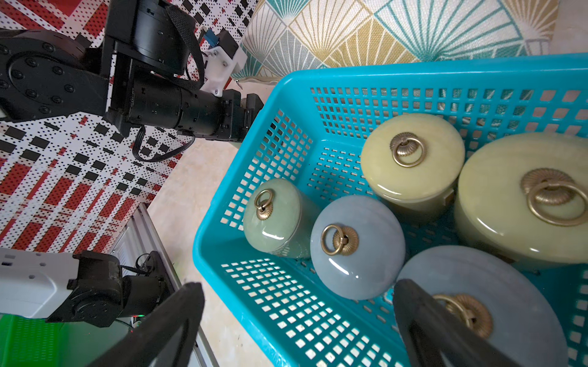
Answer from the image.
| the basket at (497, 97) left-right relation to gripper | right |
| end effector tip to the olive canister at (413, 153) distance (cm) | 14.2 |
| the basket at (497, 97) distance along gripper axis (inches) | 4.4 |
